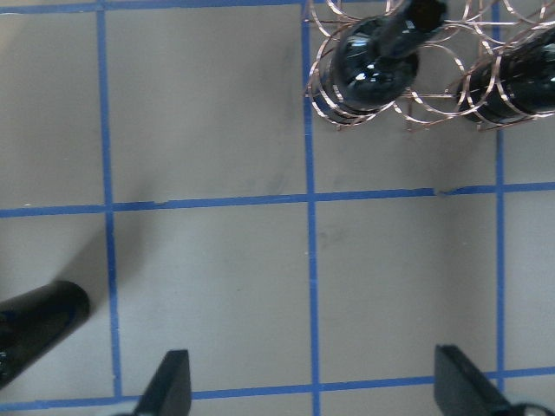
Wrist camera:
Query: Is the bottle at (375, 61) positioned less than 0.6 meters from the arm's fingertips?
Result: yep
